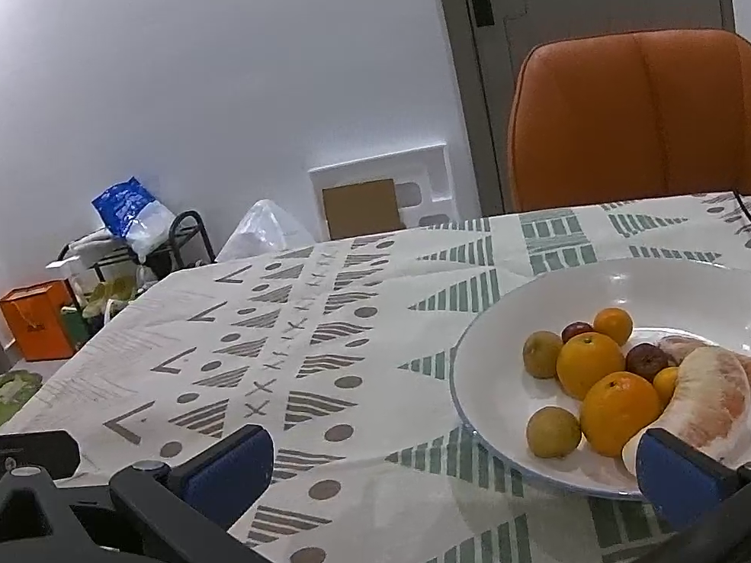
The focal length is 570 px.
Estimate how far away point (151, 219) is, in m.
1.804
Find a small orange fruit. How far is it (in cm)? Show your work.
Location: (624, 402)
Endpoints: (588, 440), (646, 380)
Apparent size = sqrt((646 - 588)^2 + (440 - 380)^2) = 83 px
Actual size: about 4.0 cm
Depth = focal length * actual size / apparent size = 570 * 4.0 / 83 = 27.5 cm
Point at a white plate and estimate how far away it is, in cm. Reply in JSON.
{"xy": [721, 305], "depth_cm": 32.9}
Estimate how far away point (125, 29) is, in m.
1.604
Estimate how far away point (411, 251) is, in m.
0.548
